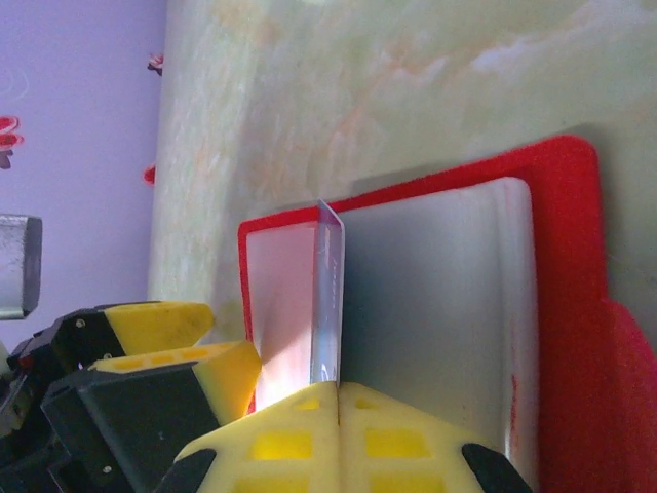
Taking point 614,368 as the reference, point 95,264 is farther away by 521mm.
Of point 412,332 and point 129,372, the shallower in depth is point 412,332.
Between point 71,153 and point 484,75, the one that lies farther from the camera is point 71,153.
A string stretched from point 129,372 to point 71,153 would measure 557mm.
